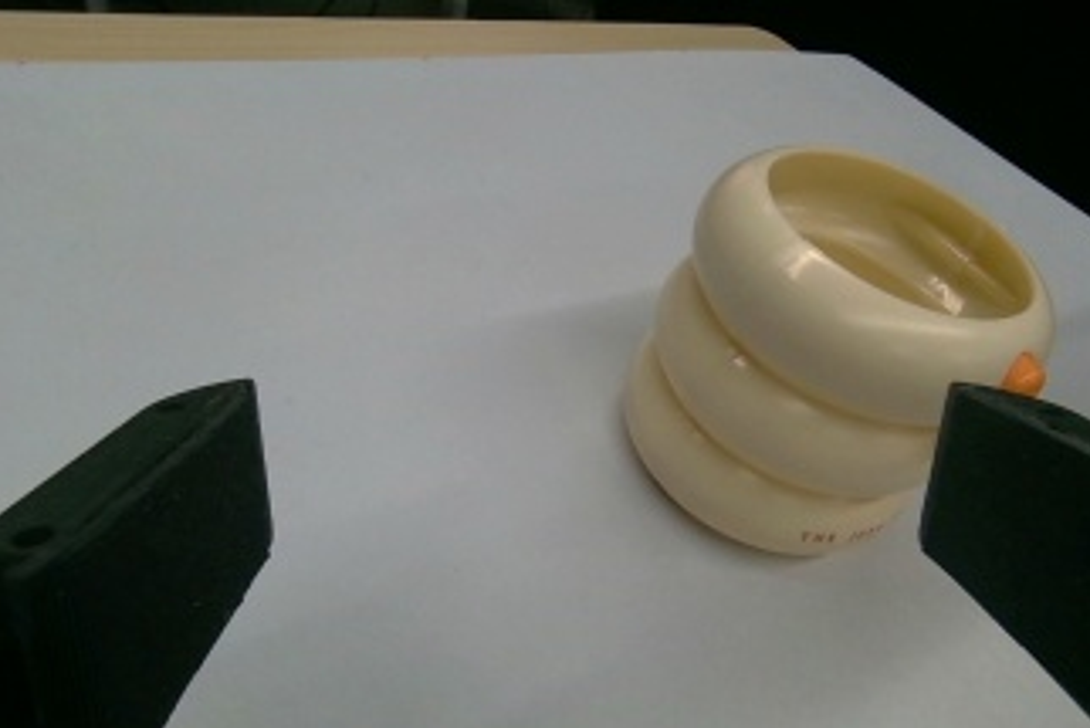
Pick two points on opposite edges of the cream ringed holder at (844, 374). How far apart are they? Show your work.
True size: about 12.8 cm
Edges: (760, 548), (923, 176)
Size in pixels = sqrt((923 - 760)^2 + (548 - 176)^2) = 406 px
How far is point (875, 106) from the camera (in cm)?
54.8
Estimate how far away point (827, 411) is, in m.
0.192
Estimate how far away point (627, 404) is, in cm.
25.1
